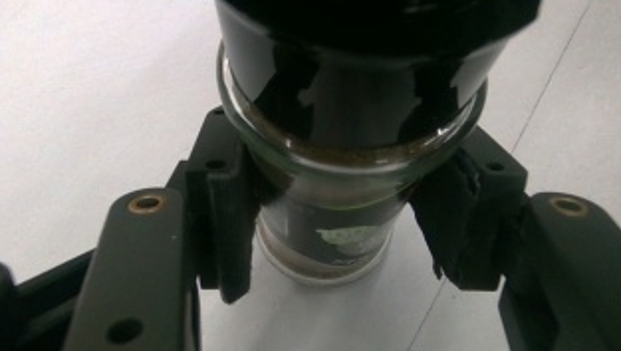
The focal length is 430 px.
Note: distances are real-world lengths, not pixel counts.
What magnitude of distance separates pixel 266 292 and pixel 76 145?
85 mm

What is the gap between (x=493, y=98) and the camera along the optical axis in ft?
0.53

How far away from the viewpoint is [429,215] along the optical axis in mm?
77

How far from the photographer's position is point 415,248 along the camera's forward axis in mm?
135

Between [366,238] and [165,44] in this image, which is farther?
[165,44]

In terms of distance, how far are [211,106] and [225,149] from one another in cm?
9.6

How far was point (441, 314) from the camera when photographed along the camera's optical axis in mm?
126

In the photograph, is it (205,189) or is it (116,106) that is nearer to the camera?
(205,189)

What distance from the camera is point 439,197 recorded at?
7.3 centimetres

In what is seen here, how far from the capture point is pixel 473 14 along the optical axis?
3.5 cm

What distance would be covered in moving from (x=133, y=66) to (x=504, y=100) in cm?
14.1

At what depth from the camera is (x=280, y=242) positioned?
0.325ft

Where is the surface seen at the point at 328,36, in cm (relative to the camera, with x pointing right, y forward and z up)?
(0.1, 3.5, 1.1)

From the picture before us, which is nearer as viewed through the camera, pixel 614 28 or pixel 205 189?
pixel 205 189

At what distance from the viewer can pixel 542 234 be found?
0.163 ft

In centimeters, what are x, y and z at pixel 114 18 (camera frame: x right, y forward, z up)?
(-8.0, 17.4, 6.4)

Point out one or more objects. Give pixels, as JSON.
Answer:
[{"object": "small glass jar", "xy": [346, 127]}]

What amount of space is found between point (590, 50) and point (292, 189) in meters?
0.17
